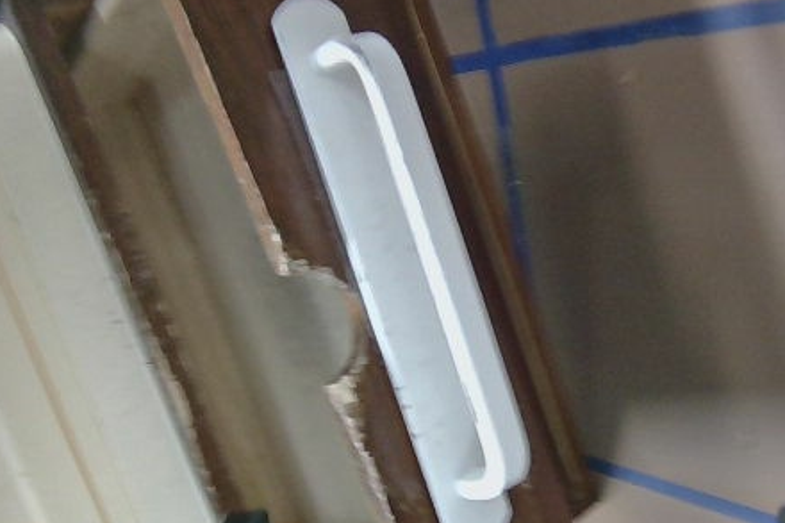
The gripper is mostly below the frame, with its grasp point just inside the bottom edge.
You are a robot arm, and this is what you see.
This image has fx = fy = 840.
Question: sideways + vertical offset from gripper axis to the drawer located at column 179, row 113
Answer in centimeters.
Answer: 14.0cm to the left, 8.0cm up

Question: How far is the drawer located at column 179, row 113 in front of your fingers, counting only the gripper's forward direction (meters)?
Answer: 0.226m

